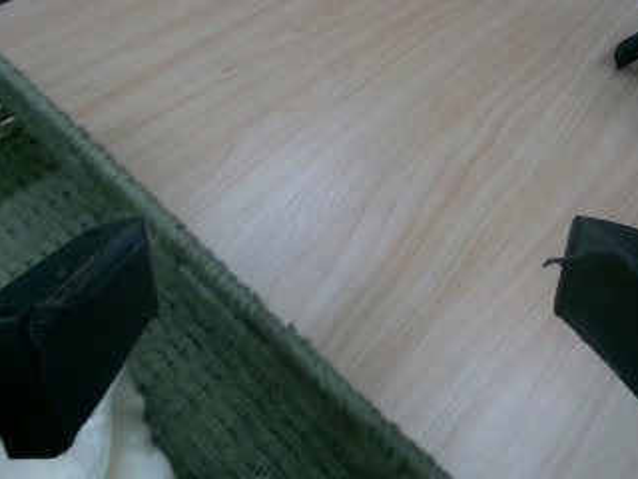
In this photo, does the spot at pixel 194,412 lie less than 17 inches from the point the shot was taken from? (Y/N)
Y.
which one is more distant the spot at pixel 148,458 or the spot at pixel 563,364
The spot at pixel 563,364.
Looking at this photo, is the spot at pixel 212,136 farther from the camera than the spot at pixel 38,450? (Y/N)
Y.
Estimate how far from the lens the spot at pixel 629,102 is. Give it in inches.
13.9 inches.
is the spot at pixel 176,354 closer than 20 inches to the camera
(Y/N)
Y.
